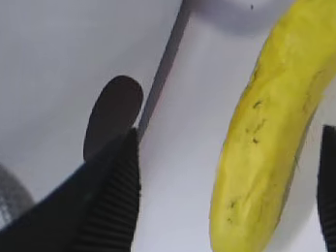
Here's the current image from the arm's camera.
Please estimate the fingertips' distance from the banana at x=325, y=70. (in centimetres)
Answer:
9.5
